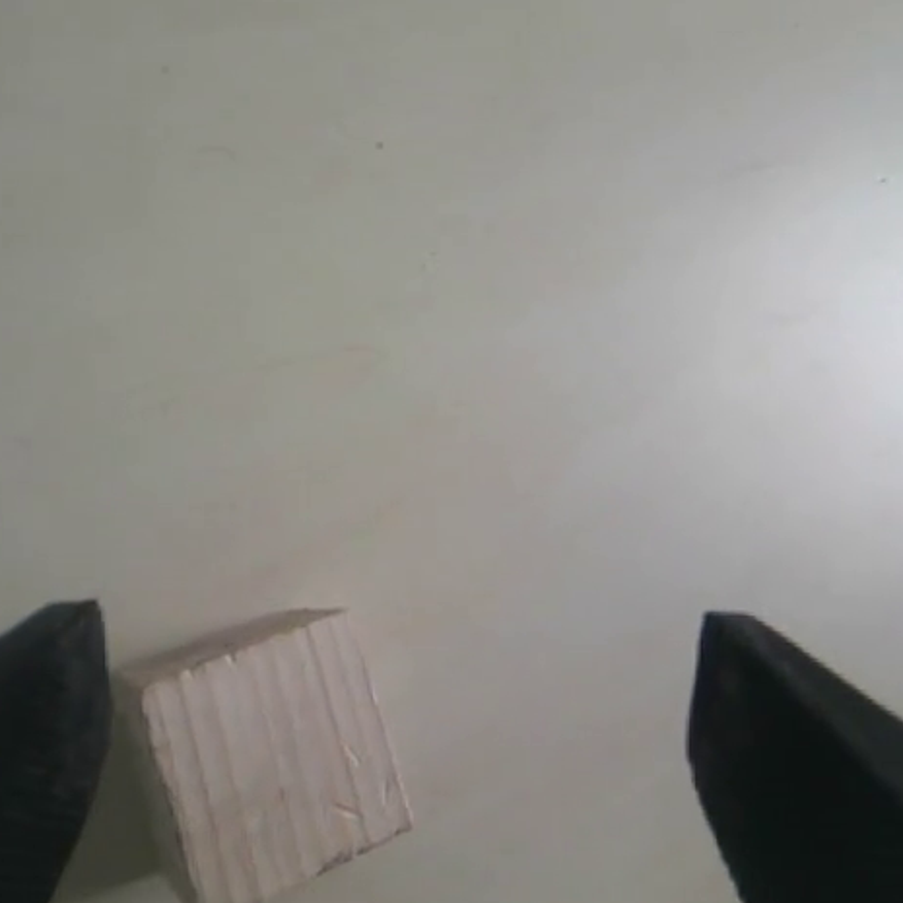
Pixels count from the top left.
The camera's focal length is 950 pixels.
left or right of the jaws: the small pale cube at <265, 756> left
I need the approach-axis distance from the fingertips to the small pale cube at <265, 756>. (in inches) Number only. 2.4
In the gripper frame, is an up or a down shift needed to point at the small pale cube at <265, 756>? down
